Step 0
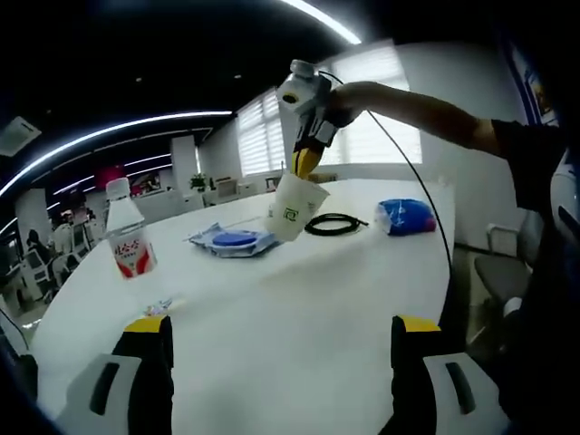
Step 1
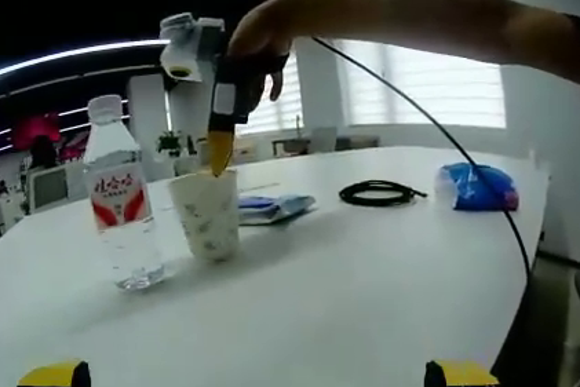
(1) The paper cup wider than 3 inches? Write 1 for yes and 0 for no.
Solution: 0
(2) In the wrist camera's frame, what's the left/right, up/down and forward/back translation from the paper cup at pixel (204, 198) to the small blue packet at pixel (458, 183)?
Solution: Right: 14.1 inches, then up: 1.7 inches, then forward: 4.6 inches.
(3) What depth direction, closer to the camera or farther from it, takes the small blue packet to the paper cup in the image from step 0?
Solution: Closer.
